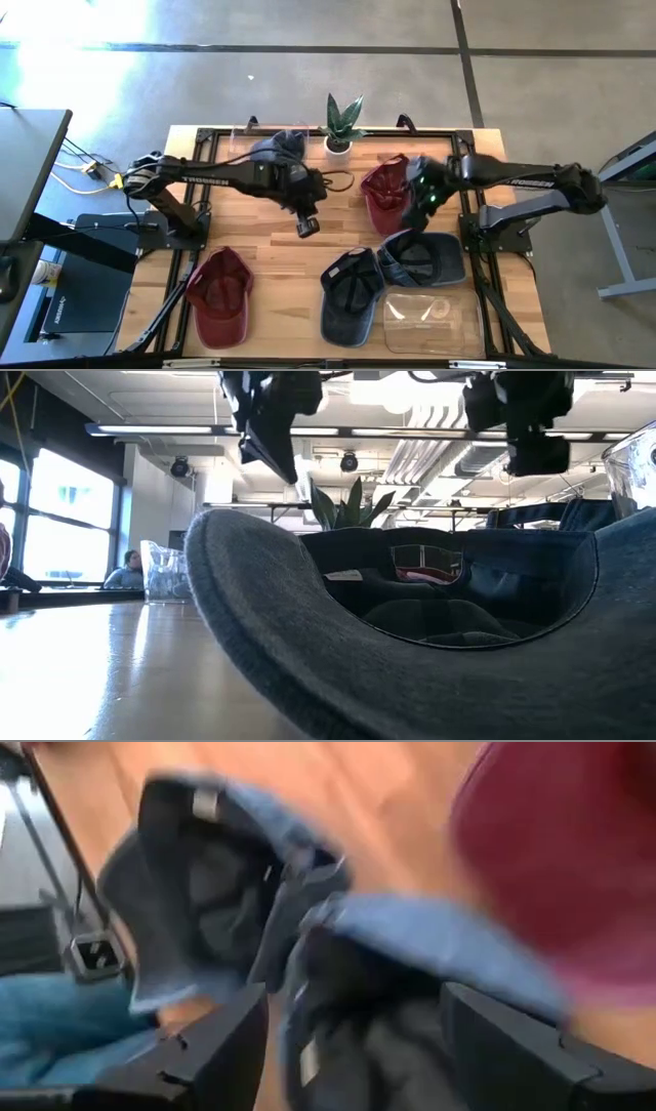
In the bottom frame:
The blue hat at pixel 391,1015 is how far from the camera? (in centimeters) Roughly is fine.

28

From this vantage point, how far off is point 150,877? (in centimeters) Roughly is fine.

37

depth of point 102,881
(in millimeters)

376

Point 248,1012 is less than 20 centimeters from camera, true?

yes

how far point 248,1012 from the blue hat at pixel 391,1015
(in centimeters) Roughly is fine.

21

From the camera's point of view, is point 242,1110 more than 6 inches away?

no

